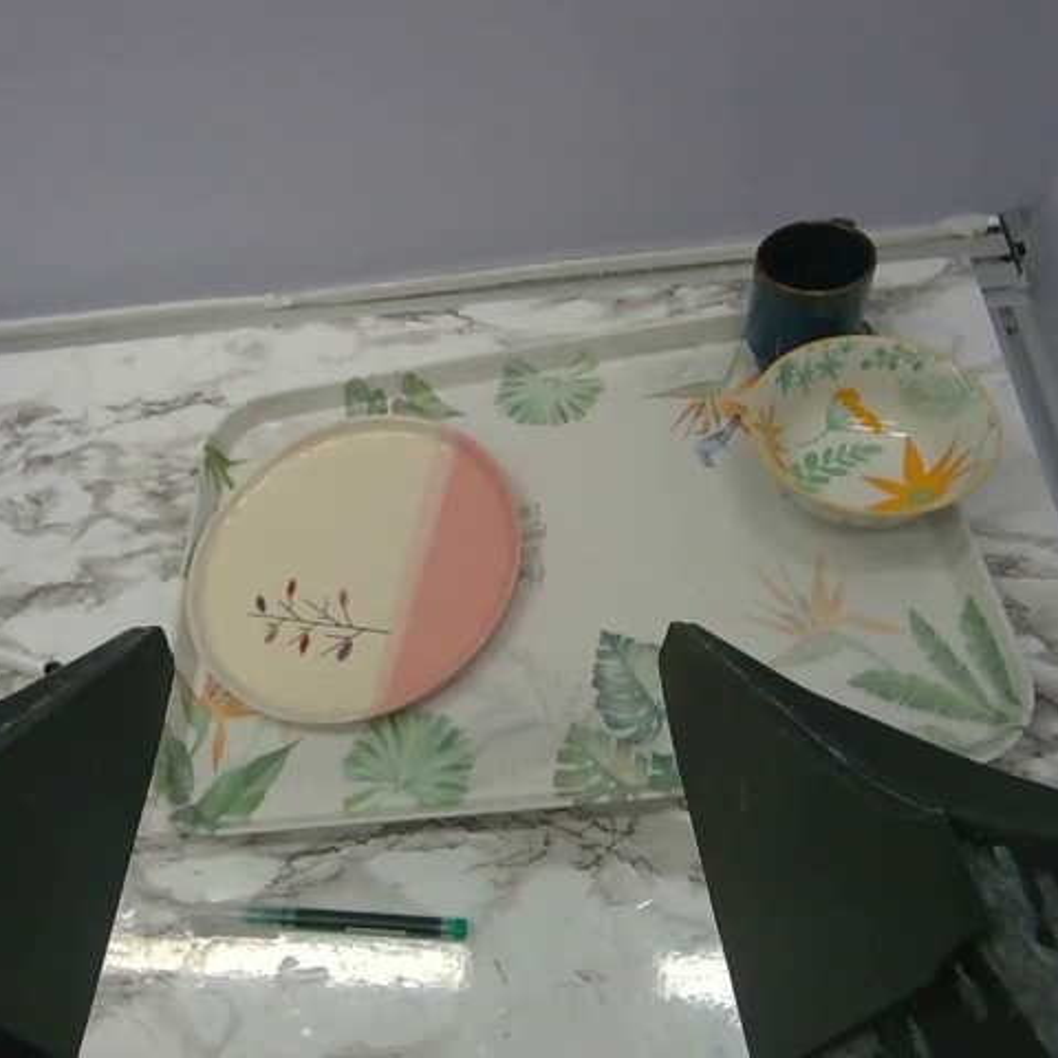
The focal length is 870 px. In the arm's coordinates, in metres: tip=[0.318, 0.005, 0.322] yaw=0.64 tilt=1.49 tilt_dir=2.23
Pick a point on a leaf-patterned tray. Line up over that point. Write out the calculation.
Leaf-patterned tray: pixel (657, 523)
Where the gripper would land: (575, 957)
Offset right in the image ≈ 0.069 m
Offset up in the image ≈ 0.224 m
Image right, in the arm's axes = (cos(yaw), sin(yaw)) = (cos(0.64), sin(0.64)) = (0.802, 0.597)
Image up, in the arm's axes = (-sin(yaw), cos(yaw)) = (-0.597, 0.802)
Move = offset right × image right + offset up × image up = 0.069 × (0.802, 0.597) + 0.224 × (-0.597, 0.802) = (-0.078, 0.221) m
Target = tip + move = (0.318, 0.005) + (-0.078, 0.221) = (0.240, 0.226) m
Distance to move = √((-0.078)² + 0.221²) = 0.234 m
Lined up before moving (within 0.02 m)? 0.234 ≥ 0.02, so no
